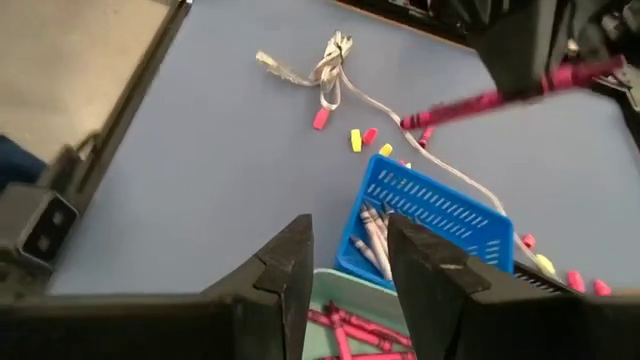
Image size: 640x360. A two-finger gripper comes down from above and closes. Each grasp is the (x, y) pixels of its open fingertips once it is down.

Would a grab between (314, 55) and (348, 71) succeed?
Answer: Yes

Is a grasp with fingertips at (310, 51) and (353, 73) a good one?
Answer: Yes

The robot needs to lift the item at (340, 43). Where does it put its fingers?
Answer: [[316, 49], [351, 65]]

